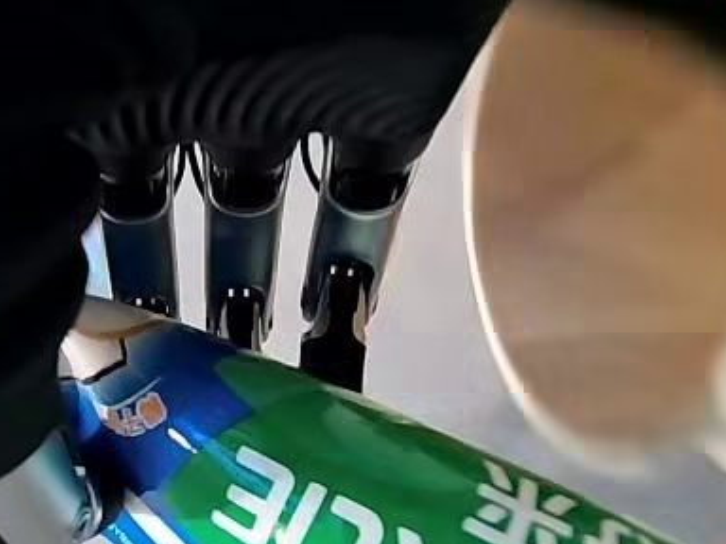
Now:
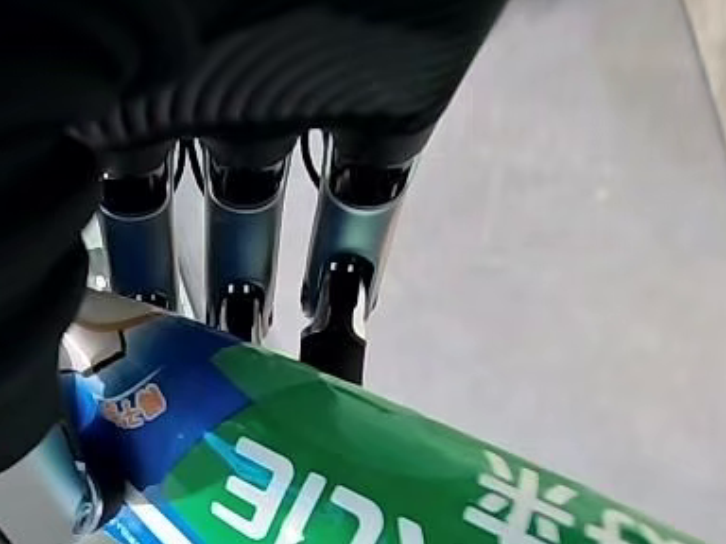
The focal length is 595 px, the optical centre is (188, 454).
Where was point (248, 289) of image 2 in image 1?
on the gripper
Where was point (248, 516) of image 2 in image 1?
moved
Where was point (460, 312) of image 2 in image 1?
hidden
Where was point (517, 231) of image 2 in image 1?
hidden
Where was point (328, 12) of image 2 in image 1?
on the gripper
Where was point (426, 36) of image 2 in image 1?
on the gripper
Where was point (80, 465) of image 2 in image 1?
on the gripper
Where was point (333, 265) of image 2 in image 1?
on the gripper
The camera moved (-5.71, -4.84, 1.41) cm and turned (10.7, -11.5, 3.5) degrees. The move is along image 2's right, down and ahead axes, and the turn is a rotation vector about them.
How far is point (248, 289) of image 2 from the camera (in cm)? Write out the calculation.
Same point in image 1: it moves with the camera, so can't triangulate
Estimated depth ~ 16.1 cm
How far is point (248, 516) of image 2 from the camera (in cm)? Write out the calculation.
Same point in image 1: it moved, so can't triangulate
Estimated depth ~ 10.6 cm
